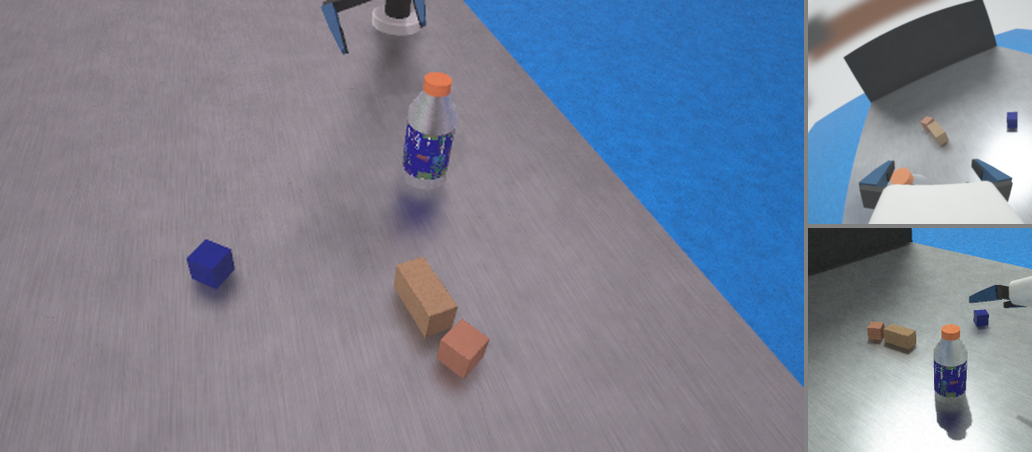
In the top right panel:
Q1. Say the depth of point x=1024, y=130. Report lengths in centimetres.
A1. about 29.8 centimetres

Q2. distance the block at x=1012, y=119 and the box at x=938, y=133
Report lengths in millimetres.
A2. about 192 millimetres

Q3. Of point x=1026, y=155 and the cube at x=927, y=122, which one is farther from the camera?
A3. the cube at x=927, y=122

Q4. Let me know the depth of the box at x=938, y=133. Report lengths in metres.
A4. about 0.381 metres

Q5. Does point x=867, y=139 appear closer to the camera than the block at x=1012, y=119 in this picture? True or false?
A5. false

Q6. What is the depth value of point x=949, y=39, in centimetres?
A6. about 82.1 centimetres

